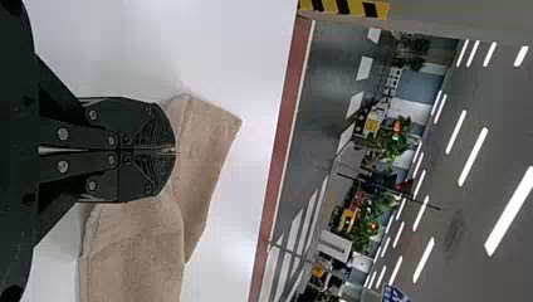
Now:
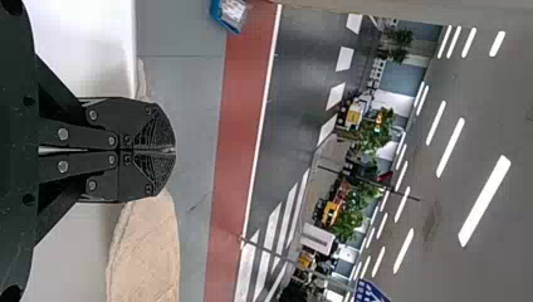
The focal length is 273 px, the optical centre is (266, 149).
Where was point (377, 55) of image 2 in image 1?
[394, 64]
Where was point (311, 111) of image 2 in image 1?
[331, 120]
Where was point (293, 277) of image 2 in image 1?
[309, 284]
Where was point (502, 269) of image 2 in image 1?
out of view
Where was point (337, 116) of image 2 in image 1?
[355, 124]
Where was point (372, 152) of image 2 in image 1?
[390, 160]
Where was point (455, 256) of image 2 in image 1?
[481, 265]
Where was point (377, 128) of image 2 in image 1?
[395, 137]
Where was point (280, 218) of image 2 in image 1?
[302, 223]
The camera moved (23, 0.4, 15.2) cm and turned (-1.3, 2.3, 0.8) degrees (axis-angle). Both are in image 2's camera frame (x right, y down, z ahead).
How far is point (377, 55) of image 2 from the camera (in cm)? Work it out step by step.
Same point in image 1: (394, 64)
Lens distortion: small
Corrected for the turn = (394, 64) rotated by (1.3, -2.3, -0.8) degrees = (381, 57)
Shift in x = 381 − 377 = 4 px, too small to triangulate
Estimated depth ≈ 1339.2 cm
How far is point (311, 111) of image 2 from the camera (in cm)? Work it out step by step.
Same point in image 1: (331, 120)
Lens distortion: small
Corrected for the turn = (331, 120) rotated by (1.3, -2.3, -0.8) degrees = (319, 113)
Shift in x = 319 − 311 = 8 px, too small to triangulate
Estimated depth ≈ 528.6 cm
